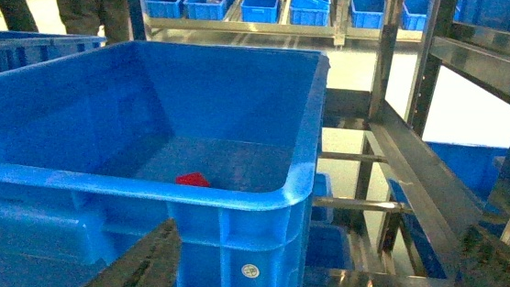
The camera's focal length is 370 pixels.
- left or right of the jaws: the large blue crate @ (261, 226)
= left
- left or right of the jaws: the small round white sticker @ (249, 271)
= left
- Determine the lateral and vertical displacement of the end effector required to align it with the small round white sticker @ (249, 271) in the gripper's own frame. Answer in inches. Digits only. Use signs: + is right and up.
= -1.2, -3.6
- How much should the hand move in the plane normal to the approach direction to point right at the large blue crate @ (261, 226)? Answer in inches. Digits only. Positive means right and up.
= -0.9, -2.4
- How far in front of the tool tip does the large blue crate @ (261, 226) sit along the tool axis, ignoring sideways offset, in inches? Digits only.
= 2.8
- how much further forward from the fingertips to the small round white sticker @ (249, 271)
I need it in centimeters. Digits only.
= 7.0
